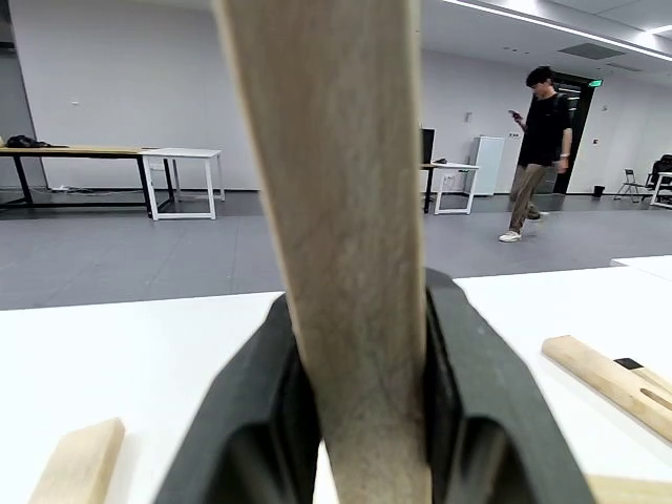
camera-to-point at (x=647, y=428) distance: 0.269 m
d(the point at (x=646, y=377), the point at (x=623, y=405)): 0.048 m
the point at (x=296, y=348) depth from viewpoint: 0.062 m
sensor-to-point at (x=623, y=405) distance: 0.288 m
